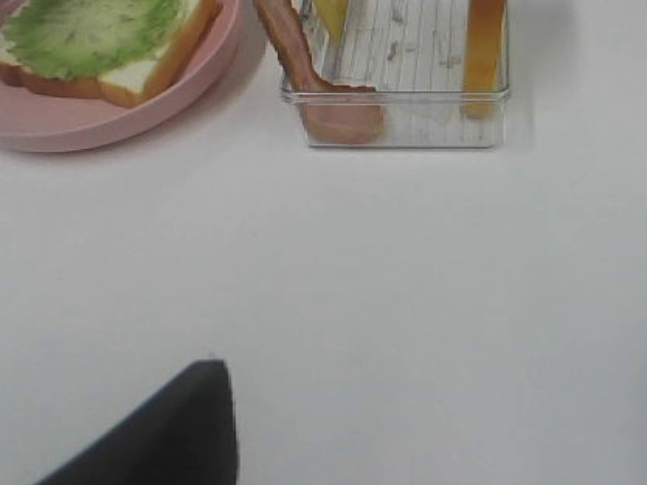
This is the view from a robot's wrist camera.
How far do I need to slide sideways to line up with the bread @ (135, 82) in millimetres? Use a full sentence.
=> The lateral shift required before the jaws line up with the bread @ (135, 82) is 177 millimeters to the left.
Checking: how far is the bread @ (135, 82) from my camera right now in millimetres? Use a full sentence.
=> The estimated depth of the bread @ (135, 82) from the camera is 482 millimeters.
